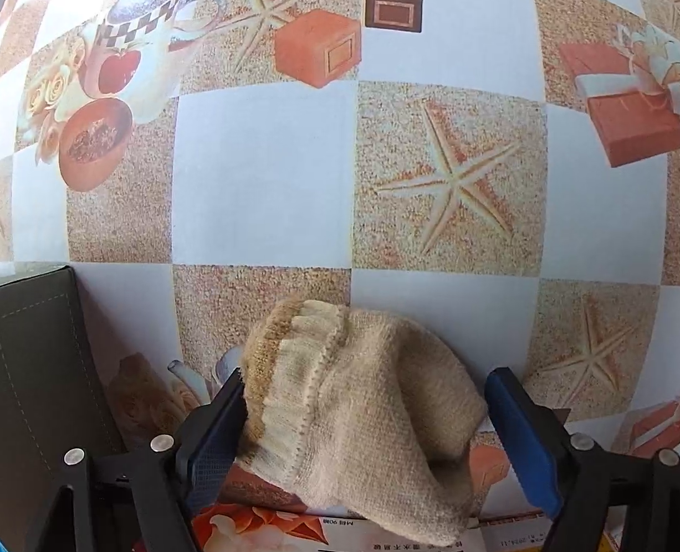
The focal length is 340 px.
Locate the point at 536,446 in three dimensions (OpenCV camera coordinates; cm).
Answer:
(4.8, 4.3, 6.7)

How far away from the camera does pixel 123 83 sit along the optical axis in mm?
104

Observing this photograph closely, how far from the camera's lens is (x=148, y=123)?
0.107 meters

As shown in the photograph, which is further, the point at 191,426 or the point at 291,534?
the point at 291,534

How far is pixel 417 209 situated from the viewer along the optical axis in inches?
4.09

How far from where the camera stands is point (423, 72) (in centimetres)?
9.4

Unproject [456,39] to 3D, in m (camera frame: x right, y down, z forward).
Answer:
(0.037, -0.081, 0.090)

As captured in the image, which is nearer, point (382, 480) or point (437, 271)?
point (382, 480)

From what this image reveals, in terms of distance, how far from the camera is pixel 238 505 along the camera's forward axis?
0.442 ft

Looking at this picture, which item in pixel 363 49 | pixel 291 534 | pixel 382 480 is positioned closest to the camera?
pixel 382 480

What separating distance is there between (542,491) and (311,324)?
0.246ft

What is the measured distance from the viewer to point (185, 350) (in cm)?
12.3

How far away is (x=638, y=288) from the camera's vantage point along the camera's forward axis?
3.88 inches

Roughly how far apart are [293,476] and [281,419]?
0.054 ft

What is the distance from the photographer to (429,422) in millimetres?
85

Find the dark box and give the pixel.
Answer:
(9,365)

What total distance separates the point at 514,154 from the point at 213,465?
0.129 metres

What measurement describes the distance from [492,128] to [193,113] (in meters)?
0.104
